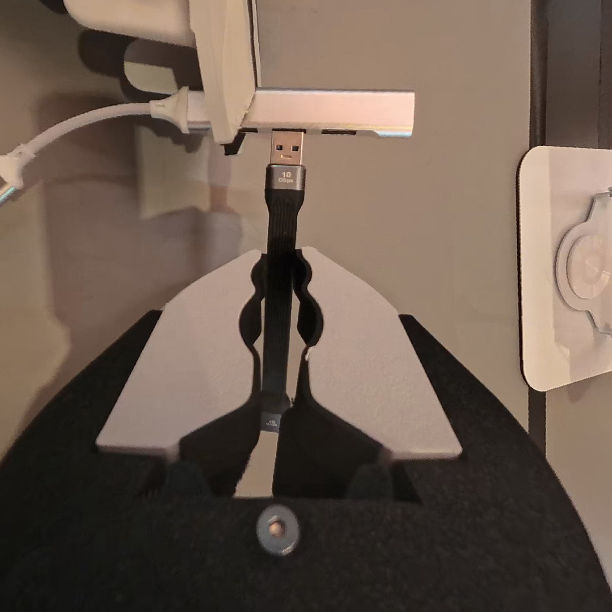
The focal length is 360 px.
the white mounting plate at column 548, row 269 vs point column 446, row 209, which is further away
the white mounting plate at column 548, row 269

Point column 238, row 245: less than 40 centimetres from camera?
yes

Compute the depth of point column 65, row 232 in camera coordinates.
18.6 centimetres

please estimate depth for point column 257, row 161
22.6 centimetres

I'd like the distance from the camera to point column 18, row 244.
17.7 centimetres

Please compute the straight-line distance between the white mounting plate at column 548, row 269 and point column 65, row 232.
39.4 centimetres

